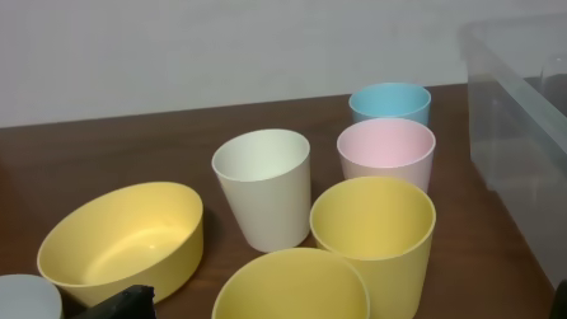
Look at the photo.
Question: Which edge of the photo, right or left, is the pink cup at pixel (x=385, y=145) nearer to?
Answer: Right.

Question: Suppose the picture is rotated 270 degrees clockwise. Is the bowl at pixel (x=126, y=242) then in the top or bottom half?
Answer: Bottom.

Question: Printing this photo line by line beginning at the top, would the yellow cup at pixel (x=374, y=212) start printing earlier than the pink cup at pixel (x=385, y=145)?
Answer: No.

